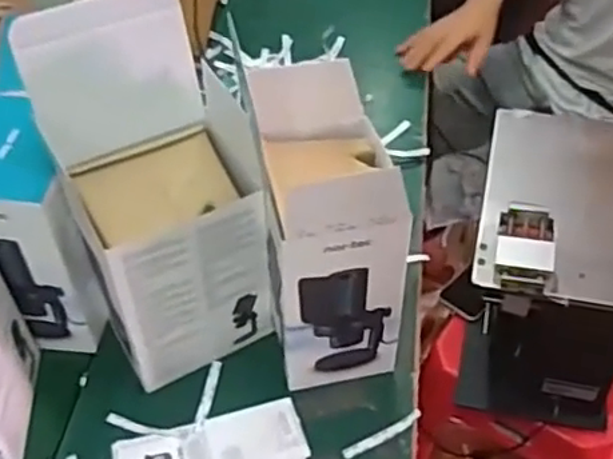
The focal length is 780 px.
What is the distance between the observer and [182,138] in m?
0.746

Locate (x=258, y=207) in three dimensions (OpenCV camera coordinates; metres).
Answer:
(-0.044, -0.020, 0.714)

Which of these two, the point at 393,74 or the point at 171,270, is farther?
the point at 393,74

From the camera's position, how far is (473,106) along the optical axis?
4.914 feet

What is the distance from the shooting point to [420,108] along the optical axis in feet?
3.776

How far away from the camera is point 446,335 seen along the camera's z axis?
120.4 cm

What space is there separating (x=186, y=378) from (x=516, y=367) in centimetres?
49.2

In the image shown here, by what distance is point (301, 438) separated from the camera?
0.772 meters

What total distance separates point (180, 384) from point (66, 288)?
0.512 ft

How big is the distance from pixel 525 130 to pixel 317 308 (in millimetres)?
510

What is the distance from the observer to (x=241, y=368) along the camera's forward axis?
0.843m

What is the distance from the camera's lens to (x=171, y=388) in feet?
2.715

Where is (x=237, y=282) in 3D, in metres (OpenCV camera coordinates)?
(-0.069, 0.053, 0.779)

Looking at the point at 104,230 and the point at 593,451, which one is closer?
the point at 104,230

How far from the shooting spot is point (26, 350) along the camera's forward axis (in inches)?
32.75

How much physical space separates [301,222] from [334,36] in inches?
28.47

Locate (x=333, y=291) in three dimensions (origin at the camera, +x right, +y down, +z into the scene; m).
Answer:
(0.025, 0.057, 0.710)

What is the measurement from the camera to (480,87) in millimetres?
1493

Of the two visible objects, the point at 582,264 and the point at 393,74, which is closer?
the point at 582,264

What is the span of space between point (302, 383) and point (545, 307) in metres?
0.396

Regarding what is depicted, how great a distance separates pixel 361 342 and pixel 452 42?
0.601 metres

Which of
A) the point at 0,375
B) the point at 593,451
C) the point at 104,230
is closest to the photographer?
the point at 104,230

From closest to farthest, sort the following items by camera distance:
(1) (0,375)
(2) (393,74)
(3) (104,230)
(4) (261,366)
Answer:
1. (3) (104,230)
2. (1) (0,375)
3. (4) (261,366)
4. (2) (393,74)
